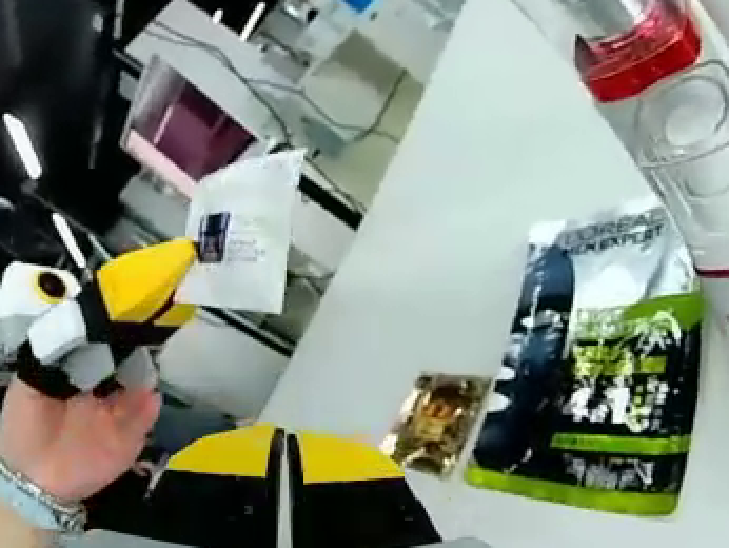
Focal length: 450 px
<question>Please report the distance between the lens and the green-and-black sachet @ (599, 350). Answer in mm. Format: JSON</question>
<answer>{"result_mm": 190}</answer>
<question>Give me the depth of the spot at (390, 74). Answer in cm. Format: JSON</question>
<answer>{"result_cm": 307.6}</answer>
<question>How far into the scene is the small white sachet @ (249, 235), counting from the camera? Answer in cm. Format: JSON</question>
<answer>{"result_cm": 16.7}</answer>
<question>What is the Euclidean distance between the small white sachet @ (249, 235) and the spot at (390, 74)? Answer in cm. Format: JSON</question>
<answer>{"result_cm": 326.0}</answer>
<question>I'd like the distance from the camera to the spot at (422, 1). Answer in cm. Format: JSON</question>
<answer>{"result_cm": 107.1}</answer>
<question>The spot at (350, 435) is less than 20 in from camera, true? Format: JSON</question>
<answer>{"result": true}</answer>
